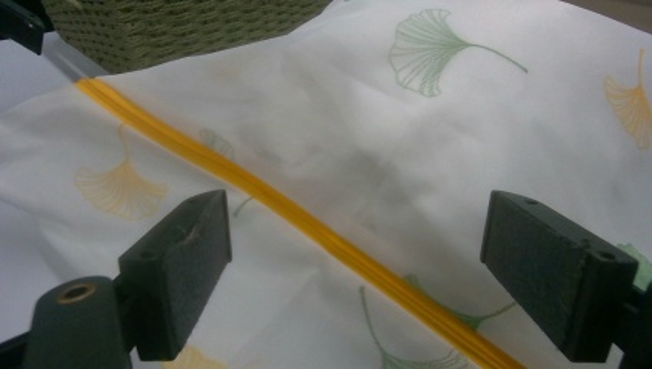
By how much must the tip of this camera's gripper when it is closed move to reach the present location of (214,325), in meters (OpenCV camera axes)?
(-0.064, 0.064, 0.054)

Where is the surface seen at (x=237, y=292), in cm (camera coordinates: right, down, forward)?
(-4.5, 5.6, 17.2)

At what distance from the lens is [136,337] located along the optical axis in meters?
0.066

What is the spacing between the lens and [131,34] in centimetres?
30.4

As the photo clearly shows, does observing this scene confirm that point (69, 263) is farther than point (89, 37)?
No

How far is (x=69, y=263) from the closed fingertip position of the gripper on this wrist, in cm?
18.1

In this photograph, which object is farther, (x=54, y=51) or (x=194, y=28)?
(x=54, y=51)

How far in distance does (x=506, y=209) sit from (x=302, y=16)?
0.424 metres

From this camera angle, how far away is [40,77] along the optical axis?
0.368 m

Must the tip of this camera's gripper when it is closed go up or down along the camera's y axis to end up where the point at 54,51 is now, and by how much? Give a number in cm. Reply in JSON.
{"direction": "up", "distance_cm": 17.4}

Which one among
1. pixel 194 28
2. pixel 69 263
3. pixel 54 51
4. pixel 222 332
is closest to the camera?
pixel 222 332

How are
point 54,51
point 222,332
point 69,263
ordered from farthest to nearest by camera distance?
point 54,51 > point 69,263 > point 222,332

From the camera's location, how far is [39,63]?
391 mm

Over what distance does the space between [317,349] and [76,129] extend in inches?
7.22

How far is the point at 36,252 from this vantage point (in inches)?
7.99

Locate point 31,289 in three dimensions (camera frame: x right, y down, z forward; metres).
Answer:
(-0.164, 0.059, 0.186)

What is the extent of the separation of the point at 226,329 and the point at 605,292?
0.154m

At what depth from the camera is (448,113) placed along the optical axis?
5.87 inches

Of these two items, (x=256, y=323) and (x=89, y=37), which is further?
(x=89, y=37)

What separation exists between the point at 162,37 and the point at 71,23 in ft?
0.478

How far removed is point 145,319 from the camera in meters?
0.065

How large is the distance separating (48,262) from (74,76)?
0.270 meters

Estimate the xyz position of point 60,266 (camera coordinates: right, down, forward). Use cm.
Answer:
(-15.6, 4.8, 19.5)

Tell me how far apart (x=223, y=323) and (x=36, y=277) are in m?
0.119

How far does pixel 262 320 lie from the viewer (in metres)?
0.166

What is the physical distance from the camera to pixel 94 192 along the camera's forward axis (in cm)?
19.0
